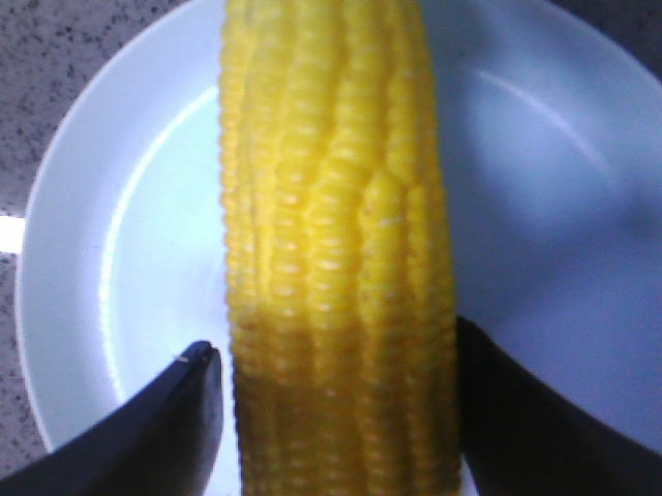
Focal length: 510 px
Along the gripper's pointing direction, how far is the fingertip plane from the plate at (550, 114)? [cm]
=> Looks like 2.2 cm.
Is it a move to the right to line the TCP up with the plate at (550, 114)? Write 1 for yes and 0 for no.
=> 1
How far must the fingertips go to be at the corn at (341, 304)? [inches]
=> My estimate: 1.4 in.
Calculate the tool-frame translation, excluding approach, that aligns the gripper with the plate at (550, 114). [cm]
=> Go 4.8 cm to the right and 5.6 cm up.
